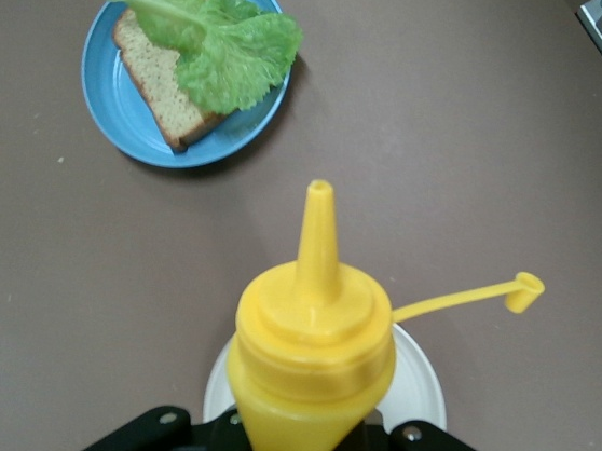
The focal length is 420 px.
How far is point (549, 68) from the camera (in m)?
0.376
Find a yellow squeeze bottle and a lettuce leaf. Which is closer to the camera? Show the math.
Yellow squeeze bottle: pixel (313, 353), depth: about 9.5 cm
Lettuce leaf: pixel (235, 46), depth: about 36.3 cm
Comparison: 9.5 < 36.3
Closer: yellow squeeze bottle
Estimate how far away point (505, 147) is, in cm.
37.3
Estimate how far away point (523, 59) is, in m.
0.380
